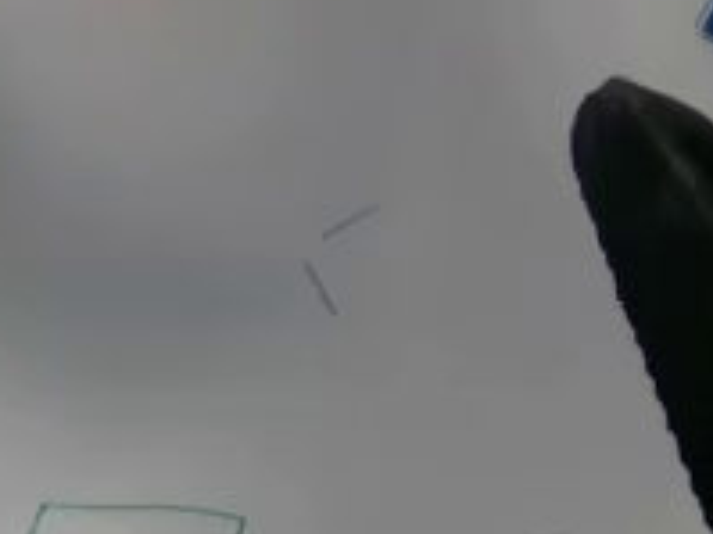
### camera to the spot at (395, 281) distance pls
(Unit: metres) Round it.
Close to 0.23 metres.

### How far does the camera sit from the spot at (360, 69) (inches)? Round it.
Depth: 8 inches.

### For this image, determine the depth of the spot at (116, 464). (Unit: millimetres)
It's 229 millimetres away.

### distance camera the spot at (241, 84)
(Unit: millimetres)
Estimated at 204 millimetres.

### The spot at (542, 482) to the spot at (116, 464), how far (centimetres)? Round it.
Approximately 9 centimetres.

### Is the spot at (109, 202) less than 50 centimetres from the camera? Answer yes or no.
yes

